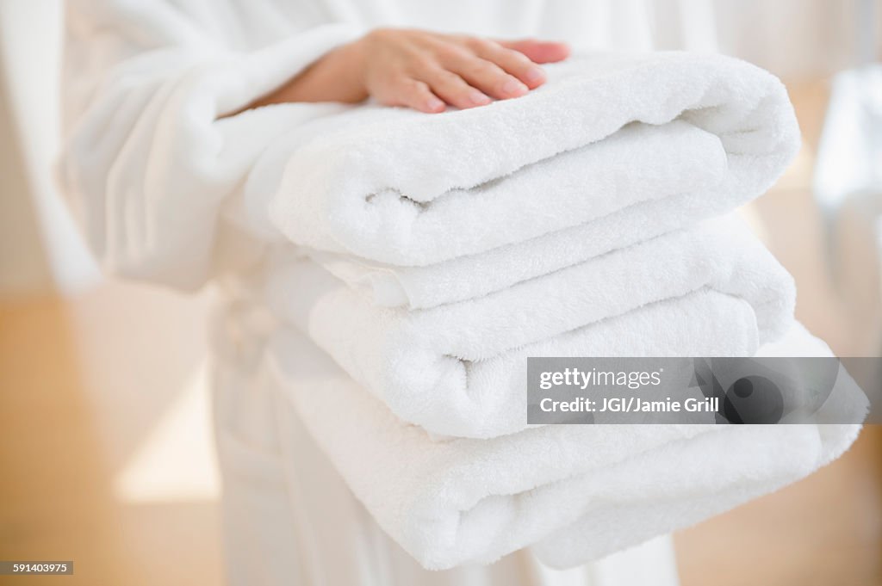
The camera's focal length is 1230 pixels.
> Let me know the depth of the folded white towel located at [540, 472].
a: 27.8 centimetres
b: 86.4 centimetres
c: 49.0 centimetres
b
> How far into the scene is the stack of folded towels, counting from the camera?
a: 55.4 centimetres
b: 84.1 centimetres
b
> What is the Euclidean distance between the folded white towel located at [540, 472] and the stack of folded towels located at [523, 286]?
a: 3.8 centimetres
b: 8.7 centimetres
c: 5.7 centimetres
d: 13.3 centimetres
d
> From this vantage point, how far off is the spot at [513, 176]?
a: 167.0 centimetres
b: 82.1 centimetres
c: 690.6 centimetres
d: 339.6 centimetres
b
